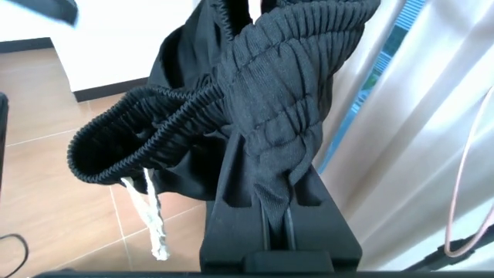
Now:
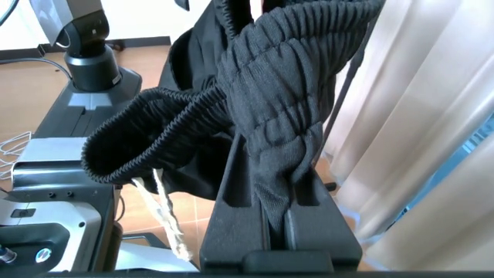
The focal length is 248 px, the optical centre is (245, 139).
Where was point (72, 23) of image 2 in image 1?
out of view
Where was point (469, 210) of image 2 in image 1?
[361, 169]
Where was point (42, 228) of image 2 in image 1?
out of view
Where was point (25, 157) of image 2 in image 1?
out of view
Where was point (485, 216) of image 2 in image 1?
[372, 172]
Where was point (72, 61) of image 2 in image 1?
out of view
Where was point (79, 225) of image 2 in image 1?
out of view
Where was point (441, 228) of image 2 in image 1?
[345, 189]
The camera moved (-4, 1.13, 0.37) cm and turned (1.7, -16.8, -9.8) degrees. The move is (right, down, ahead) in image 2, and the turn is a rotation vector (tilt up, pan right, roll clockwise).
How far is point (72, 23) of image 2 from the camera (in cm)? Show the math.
Same point in image 1: out of view, so can't triangulate
Depth by eye: about 39.1 cm
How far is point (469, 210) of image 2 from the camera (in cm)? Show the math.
Same point in image 1: (361, 169)
Lens distortion: too large to triangulate
Depth by eye: about 71.3 cm
